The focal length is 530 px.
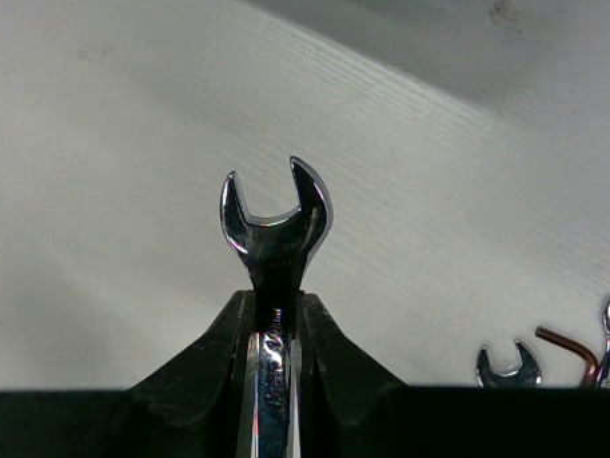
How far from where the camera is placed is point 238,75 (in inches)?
11.22

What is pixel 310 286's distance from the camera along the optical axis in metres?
0.281

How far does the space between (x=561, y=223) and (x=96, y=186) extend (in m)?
0.254

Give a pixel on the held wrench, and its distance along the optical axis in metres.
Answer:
(278, 249), 0.141 metres

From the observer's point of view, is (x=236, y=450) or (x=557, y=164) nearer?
(x=236, y=450)

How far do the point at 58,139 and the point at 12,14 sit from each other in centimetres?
8.8

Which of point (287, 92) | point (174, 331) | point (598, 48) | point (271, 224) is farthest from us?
point (174, 331)

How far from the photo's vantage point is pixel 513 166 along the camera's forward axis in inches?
9.93

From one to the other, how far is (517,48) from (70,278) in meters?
0.281

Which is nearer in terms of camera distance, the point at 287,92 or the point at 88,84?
the point at 287,92

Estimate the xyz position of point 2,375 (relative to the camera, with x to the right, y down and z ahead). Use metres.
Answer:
(-0.203, 0.099, 0.339)

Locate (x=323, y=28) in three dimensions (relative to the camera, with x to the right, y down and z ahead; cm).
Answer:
(0.9, -10.3, 27.2)

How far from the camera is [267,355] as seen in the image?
0.133 meters

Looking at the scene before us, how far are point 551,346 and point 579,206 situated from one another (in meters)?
0.067

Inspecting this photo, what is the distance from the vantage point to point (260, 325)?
13.9 centimetres

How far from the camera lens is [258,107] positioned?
0.283m

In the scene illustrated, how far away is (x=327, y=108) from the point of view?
0.274 meters

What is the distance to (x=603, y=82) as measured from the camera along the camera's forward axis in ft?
0.791
